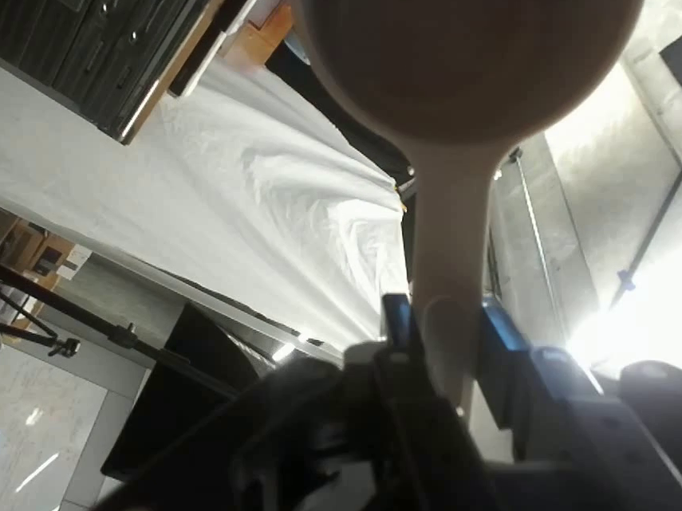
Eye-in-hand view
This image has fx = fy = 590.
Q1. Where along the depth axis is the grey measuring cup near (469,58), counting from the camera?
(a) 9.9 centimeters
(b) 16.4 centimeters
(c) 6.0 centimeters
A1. (b) 16.4 centimeters

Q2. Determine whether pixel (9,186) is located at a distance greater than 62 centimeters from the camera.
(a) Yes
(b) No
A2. (a) Yes

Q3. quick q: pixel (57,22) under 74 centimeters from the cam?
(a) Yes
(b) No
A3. (b) No

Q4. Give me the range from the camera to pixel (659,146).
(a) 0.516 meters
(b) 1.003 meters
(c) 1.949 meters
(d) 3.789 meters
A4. (d) 3.789 meters

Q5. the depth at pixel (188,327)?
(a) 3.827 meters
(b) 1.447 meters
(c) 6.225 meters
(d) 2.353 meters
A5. (b) 1.447 meters

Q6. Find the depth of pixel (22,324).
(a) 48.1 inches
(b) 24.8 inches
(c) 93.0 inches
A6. (c) 93.0 inches

